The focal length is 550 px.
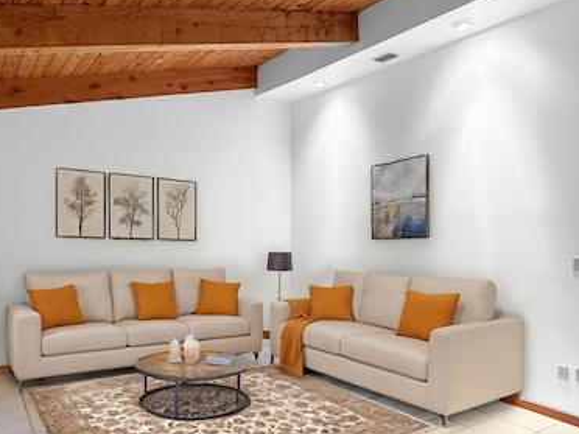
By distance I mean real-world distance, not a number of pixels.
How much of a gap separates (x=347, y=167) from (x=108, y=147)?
260 cm

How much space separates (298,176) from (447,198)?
241cm

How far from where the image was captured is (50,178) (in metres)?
5.59

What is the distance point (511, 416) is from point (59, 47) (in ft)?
13.6

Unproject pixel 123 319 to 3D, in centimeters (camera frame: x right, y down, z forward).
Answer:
(-165, 102, 552)

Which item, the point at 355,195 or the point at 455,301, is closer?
the point at 455,301

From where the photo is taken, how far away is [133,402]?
4253 mm

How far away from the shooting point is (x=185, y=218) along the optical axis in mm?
6352

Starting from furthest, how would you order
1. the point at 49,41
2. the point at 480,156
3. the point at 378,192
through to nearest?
the point at 378,192 > the point at 480,156 > the point at 49,41

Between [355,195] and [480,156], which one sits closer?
[480,156]

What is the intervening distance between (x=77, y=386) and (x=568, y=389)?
3.85 metres

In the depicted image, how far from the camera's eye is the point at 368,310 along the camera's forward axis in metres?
5.19

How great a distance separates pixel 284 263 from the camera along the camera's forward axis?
6.28m

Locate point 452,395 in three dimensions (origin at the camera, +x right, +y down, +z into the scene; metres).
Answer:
(1.10, 1.22, 3.76)

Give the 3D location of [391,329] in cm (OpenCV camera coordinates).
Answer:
(91, 99, 492)

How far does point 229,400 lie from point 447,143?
113 inches

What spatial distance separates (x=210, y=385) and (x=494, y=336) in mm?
2306

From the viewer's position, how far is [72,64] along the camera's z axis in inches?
203

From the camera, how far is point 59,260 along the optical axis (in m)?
5.63

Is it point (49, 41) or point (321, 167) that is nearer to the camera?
point (49, 41)

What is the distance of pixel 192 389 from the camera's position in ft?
14.8

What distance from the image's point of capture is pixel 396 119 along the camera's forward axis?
214 inches

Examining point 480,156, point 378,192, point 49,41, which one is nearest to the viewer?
point 49,41
